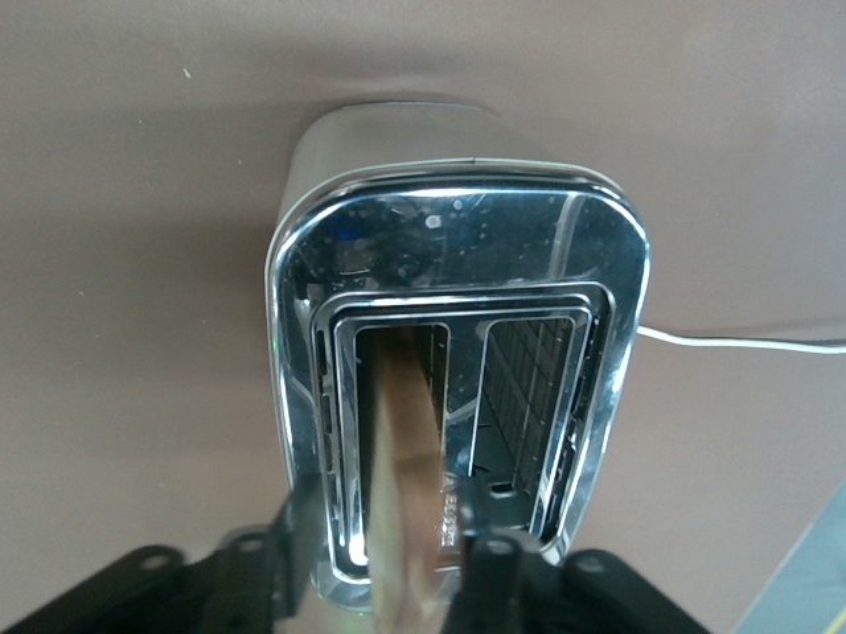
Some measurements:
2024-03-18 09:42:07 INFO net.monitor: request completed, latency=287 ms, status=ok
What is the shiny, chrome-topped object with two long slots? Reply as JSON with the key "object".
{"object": "toaster"}
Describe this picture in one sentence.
A black gripper holds a slice of bread at the left slot of a shiny two-slot toaster, with a white cord running off to the right.
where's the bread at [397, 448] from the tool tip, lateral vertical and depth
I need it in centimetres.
right by 0.2, up by 2.3 and back by 1.1
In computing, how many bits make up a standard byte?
Eight bits
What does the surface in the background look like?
A plain brownish-grey surface
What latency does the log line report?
287 ms
